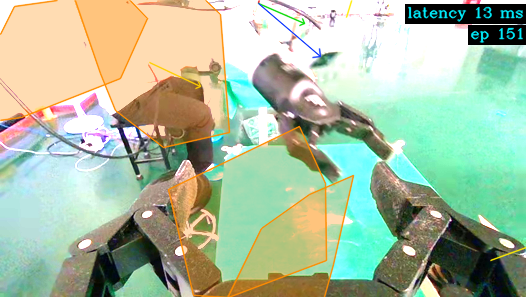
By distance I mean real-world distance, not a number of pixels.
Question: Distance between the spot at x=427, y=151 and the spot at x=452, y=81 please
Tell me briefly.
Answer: Looks like 1.86 m.

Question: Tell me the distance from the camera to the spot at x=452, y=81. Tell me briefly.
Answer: About 3.40 m from the camera.

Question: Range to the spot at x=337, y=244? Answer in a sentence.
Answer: The camera is 0.60 m from the spot at x=337, y=244.

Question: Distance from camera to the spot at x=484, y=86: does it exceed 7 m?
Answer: no

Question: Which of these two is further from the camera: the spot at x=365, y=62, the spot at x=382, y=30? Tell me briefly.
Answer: Probably the spot at x=382, y=30.

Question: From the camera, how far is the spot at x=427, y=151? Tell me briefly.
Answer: Estimated at 2.16 m.

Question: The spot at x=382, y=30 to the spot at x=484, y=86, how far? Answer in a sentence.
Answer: It's about 2.69 m.

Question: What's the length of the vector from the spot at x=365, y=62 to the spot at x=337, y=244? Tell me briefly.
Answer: Roughly 4.03 m.

